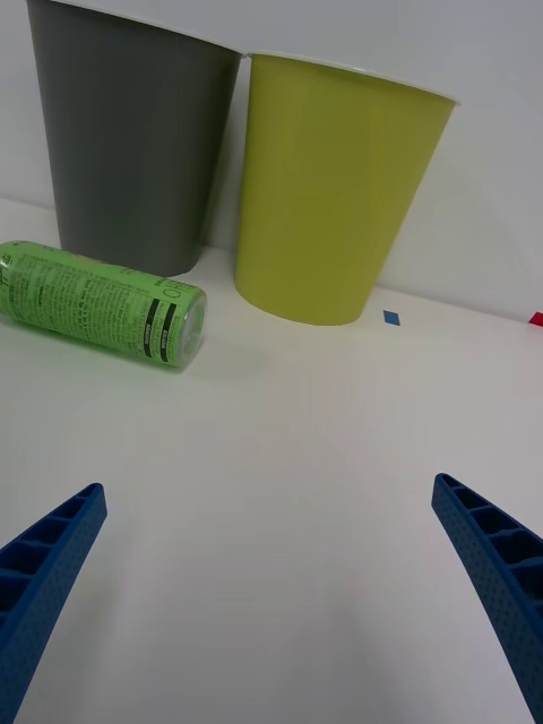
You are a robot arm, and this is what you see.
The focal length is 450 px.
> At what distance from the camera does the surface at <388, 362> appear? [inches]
around 17.2 in
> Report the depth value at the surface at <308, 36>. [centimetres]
around 48.3 cm
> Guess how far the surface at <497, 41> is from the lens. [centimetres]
around 46.9 cm
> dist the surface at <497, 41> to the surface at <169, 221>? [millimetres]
around 399 mm
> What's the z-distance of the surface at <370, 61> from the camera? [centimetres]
around 48.9 cm
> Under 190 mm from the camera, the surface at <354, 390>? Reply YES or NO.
NO
